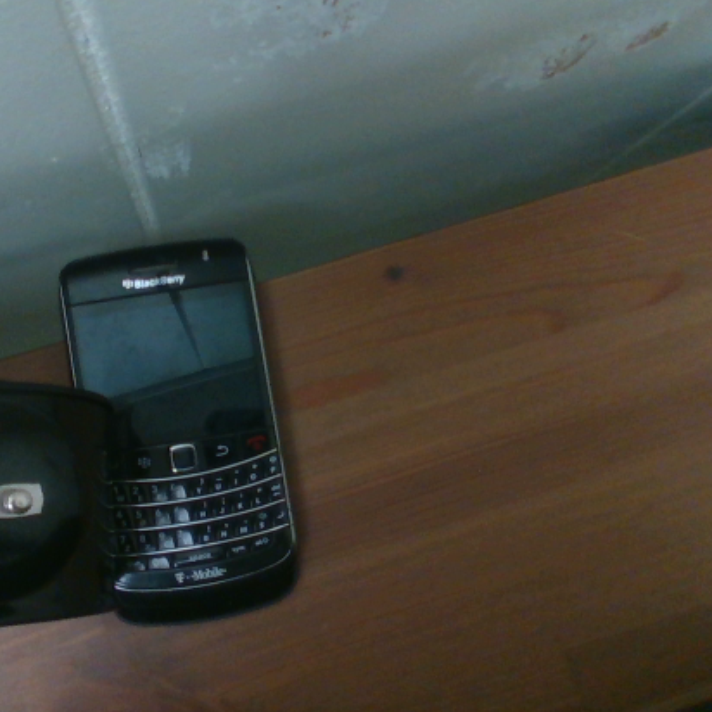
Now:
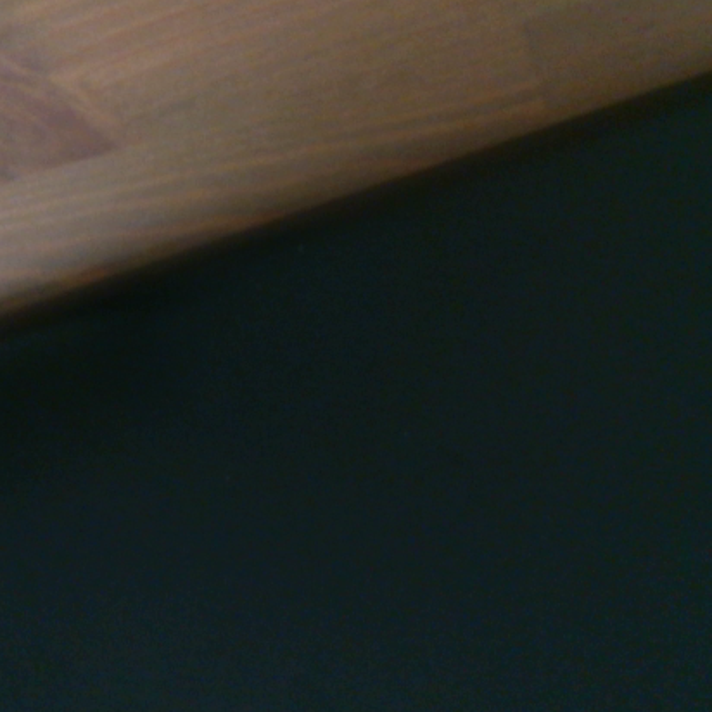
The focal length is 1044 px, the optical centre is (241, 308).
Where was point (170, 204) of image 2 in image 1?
out of view
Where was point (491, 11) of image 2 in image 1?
[539, 642]
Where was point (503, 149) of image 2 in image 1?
out of view
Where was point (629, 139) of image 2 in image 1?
out of view
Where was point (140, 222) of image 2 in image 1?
out of view
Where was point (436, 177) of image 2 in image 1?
out of view
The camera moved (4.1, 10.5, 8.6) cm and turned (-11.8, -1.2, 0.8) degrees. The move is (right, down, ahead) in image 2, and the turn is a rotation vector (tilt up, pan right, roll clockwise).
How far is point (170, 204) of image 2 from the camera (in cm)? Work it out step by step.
In image 1: out of view, so can't triangulate
Depth ≈ 25.3 cm
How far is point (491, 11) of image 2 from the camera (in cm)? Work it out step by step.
In image 1: (539, 642)
Lens distortion: small
With the camera's turn undone = (539, 642) rotated by (11.8, 1.2, -0.8) degrees = (553, 414)
Disparity in y = 414 - 11 = 403 px
Pixels from centre = 414 - 308 = 106 px
Depth = (focal length × move down - pixels from centre × move ahead) / disparity = (1044 × 10.5 - 106 × 8.6) / 403 = (10962 - 911.6) / 403 = 10050.4 / 403 = 24.9 cm
